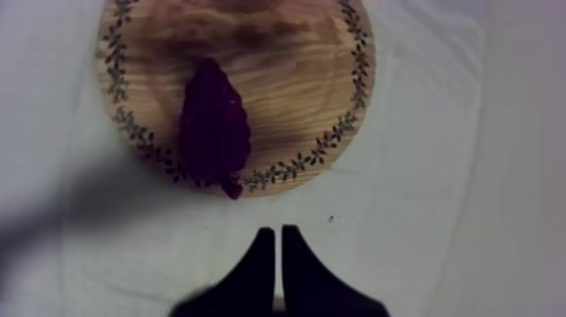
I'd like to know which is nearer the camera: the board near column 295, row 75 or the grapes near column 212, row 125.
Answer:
the grapes
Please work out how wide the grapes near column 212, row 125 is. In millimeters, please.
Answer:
64 mm
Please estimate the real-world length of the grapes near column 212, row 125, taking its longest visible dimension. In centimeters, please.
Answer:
10 cm
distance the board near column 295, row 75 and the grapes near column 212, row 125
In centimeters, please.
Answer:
11 cm
